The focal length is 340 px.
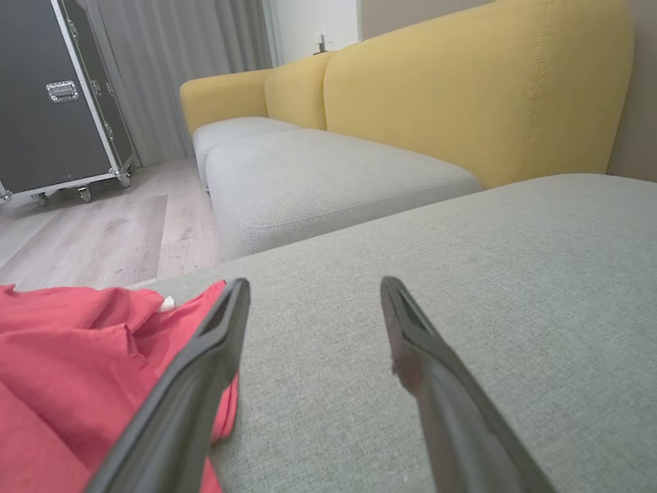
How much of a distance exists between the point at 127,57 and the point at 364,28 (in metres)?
2.306

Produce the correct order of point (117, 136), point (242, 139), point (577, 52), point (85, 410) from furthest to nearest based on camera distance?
point (117, 136) > point (242, 139) > point (577, 52) > point (85, 410)

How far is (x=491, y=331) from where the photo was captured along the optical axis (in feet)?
0.791

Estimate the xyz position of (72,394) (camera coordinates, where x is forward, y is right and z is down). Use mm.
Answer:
(150, -124, 71)

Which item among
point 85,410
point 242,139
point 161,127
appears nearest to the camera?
point 85,410

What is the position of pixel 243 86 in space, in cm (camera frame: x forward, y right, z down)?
(249.9, -62.7, -118.6)

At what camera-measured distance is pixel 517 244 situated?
1.142 ft

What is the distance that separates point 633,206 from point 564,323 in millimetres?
292

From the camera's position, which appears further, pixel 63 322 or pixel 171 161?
pixel 171 161

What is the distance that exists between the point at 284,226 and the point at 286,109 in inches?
66.67

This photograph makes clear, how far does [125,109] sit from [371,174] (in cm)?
316.0

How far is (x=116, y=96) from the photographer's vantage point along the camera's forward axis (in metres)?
2.888

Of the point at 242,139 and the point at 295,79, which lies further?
the point at 295,79

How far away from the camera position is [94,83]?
2157 millimetres

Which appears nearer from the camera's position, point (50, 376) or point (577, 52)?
point (50, 376)

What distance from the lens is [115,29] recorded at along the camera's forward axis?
9.025ft

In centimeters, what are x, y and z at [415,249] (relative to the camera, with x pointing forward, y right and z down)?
(36.1, 9.2, 0.4)

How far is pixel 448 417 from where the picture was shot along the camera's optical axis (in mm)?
66

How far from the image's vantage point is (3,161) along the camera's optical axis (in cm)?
191.9

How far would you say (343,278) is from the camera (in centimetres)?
32.4

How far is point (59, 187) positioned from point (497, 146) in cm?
250.2

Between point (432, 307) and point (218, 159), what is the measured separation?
43.66 inches

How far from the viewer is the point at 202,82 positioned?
8.076ft
